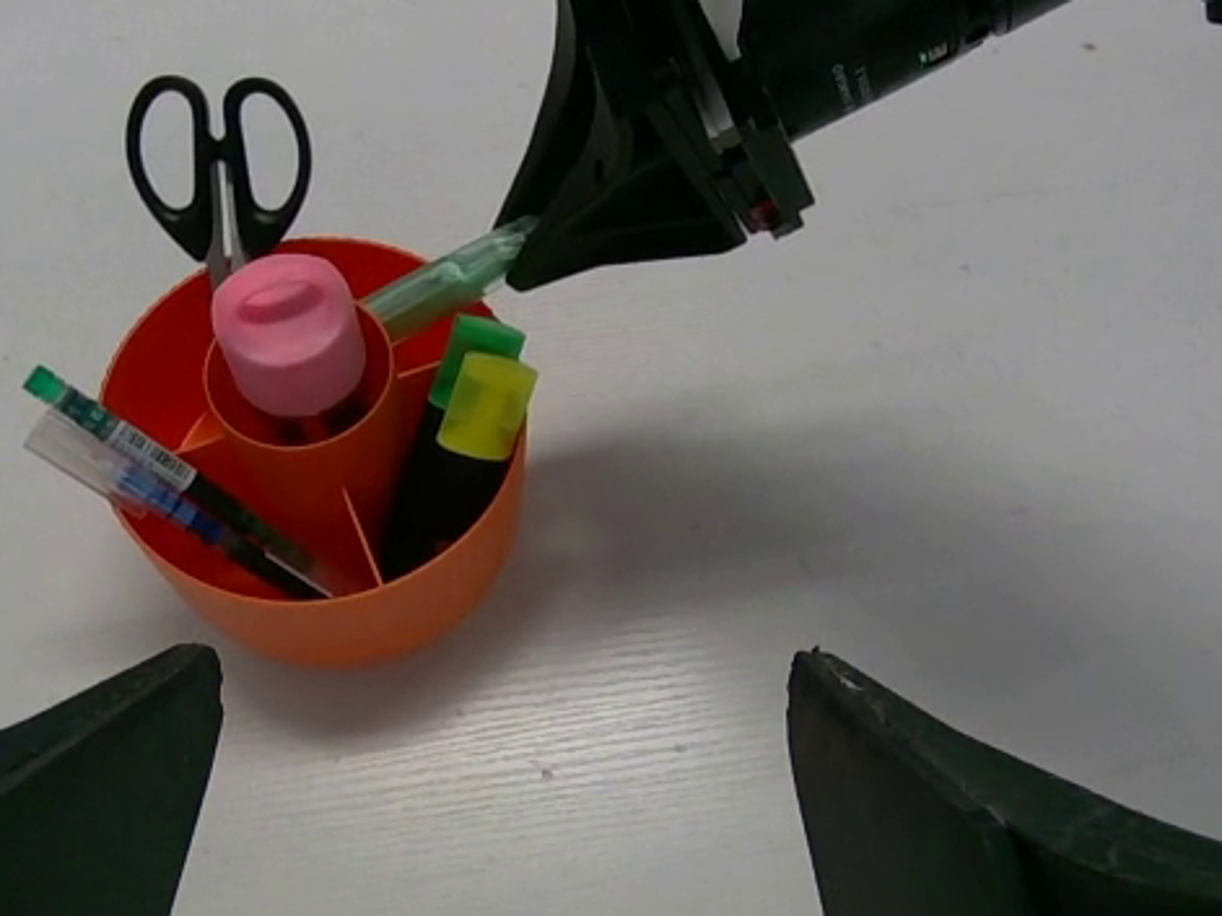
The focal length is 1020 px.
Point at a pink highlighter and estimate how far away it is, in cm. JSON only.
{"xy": [286, 317], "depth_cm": 29.8}
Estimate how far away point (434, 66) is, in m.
0.55
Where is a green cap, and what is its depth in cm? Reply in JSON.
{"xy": [483, 336], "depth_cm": 34.5}
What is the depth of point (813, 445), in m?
0.46
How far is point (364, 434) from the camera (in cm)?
33.2
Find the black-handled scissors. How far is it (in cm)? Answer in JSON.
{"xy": [224, 188], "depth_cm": 36.3}
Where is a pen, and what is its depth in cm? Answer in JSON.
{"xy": [55, 439], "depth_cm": 32.2}
